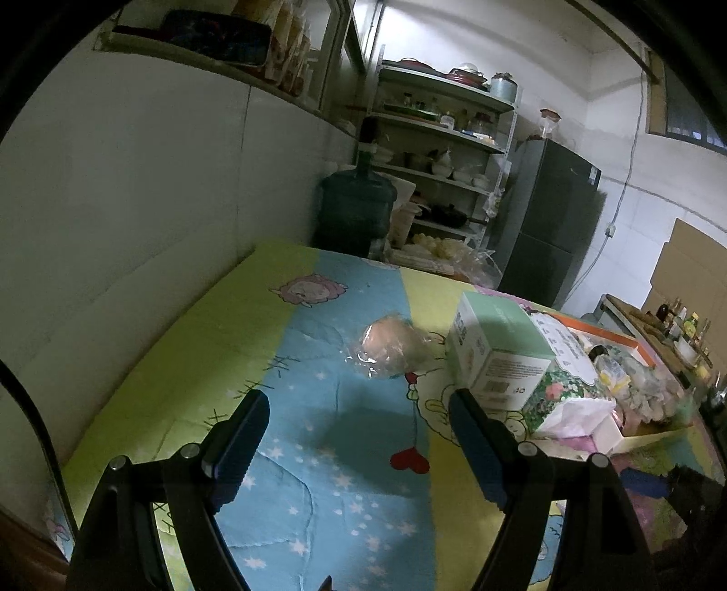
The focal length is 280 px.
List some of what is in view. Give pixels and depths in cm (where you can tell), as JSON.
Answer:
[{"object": "water jug", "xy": [357, 209]}, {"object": "floral tissue pack", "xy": [568, 387], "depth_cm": 17.0}]

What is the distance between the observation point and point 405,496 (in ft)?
0.48

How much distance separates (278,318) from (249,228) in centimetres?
21.8

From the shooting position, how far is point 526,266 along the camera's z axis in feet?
5.78

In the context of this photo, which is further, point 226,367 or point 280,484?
point 226,367

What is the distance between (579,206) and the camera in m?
1.44

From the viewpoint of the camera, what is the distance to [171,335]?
21.9 centimetres

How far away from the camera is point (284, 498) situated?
13.2 cm

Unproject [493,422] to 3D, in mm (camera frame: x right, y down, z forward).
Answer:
(46, 37, 84)

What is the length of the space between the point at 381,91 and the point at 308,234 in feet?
5.42

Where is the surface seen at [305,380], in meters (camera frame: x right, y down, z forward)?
(-0.045, 0.051, 0.214)

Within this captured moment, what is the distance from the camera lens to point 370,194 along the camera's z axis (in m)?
0.87

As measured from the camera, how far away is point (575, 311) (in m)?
1.78

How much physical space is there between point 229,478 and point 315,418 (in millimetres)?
121

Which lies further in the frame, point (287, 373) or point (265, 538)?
point (287, 373)

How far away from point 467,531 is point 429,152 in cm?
218.1

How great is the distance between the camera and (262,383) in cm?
20.2

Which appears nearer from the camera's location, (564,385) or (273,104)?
(564,385)
